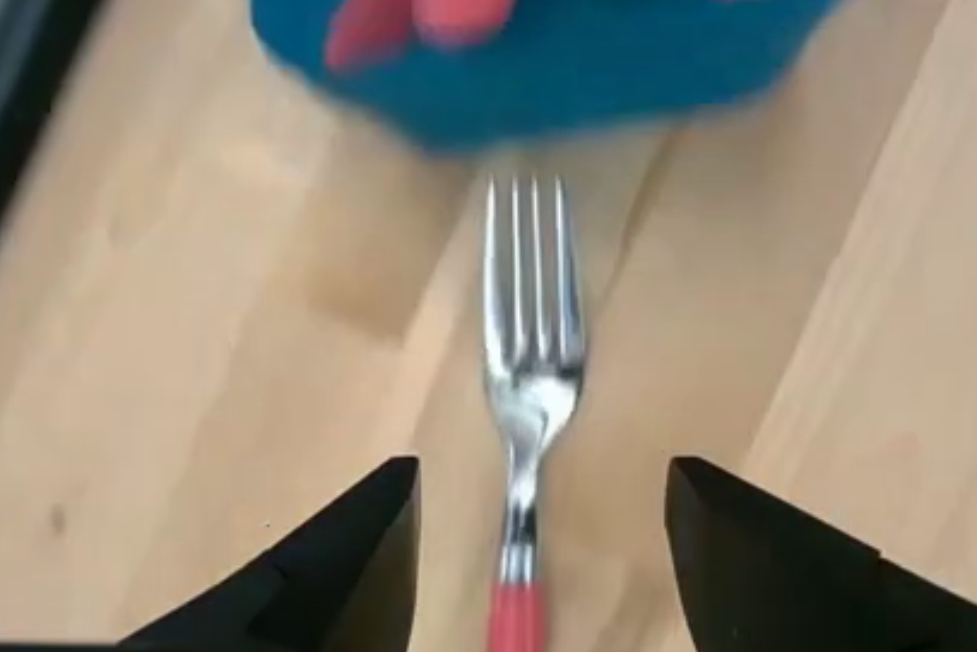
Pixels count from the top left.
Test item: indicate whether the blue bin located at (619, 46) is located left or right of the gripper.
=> right
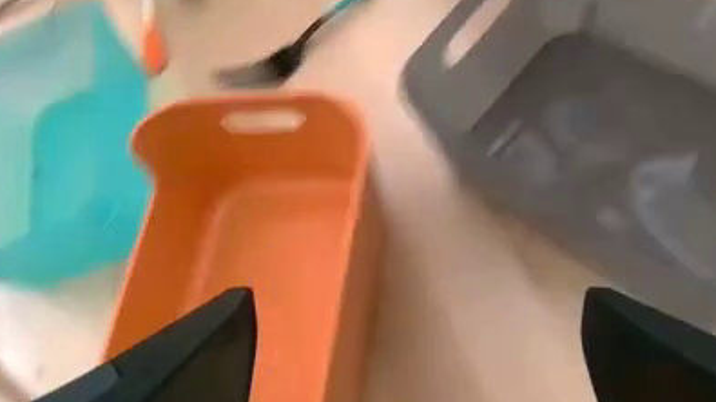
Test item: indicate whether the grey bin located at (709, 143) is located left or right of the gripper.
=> right
